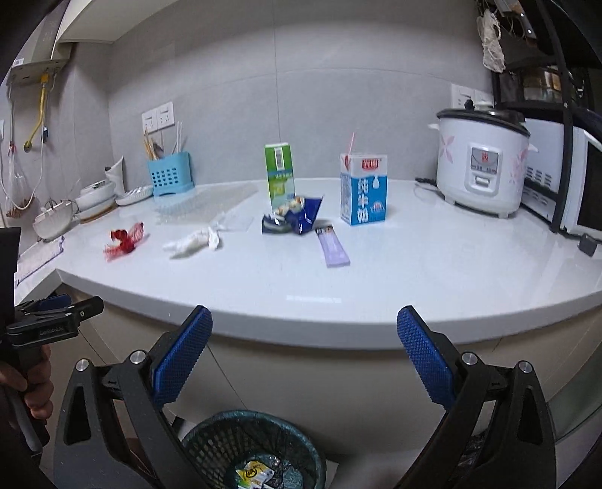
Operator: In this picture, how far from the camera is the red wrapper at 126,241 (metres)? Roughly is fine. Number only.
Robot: 0.32
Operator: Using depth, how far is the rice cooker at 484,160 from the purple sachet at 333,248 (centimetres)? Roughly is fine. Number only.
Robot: 35
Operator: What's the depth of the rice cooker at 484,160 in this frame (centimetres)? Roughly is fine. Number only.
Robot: 32
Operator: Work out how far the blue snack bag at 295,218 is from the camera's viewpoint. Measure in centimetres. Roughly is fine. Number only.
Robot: 32
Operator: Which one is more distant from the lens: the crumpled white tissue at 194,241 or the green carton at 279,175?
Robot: green carton
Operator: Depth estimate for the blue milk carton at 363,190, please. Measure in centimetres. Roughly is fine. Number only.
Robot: 34
